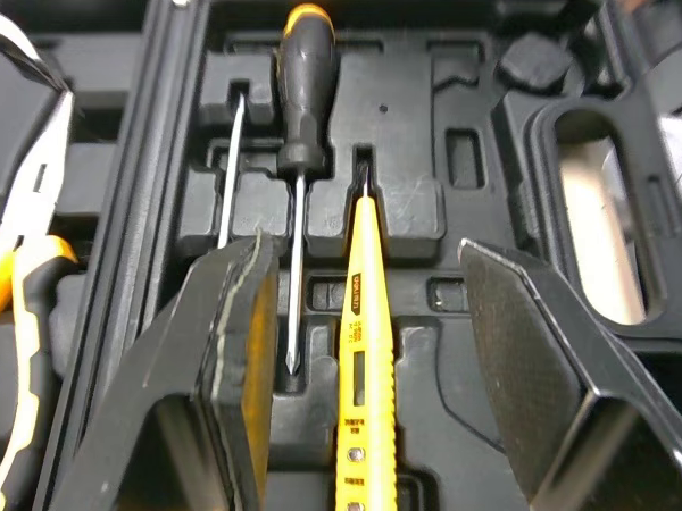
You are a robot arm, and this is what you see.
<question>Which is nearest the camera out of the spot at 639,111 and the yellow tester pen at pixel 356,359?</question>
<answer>yellow tester pen at pixel 356,359</answer>
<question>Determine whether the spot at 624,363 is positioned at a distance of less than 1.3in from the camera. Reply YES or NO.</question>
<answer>NO</answer>
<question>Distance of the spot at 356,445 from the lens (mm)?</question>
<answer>139</answer>
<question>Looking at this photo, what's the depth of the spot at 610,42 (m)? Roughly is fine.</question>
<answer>0.18</answer>
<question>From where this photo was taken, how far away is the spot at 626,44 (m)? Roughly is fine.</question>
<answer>0.18</answer>
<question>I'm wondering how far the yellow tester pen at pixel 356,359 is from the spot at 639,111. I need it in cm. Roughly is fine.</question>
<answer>14</answer>
